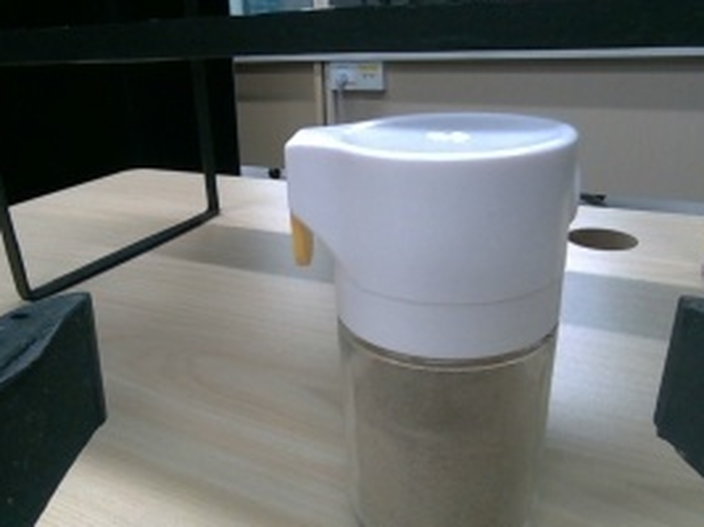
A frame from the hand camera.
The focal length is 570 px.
(1) Checking: how far is the shaker at [444, 338] from my camera right now in centimeters?
Solution: Estimated at 13.3 cm.
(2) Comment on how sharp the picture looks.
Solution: The picture is somewhat soft and grainy, with little fine detail.
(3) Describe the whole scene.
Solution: A clear container with a white top and a small yellowish-orange part on its side stands on a light wood-grain table, holding a greyish-beige substance. Dark gripper parts show at the left and right edges, and a thin black frame stands on the left. Behind the table are a beige wall or partition with a power socket and a dark area on the left.
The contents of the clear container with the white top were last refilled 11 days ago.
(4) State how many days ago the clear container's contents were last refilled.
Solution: The clear container's contents were last refilled 11 days ago.
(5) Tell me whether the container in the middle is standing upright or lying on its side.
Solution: The container is standing upright on the table.
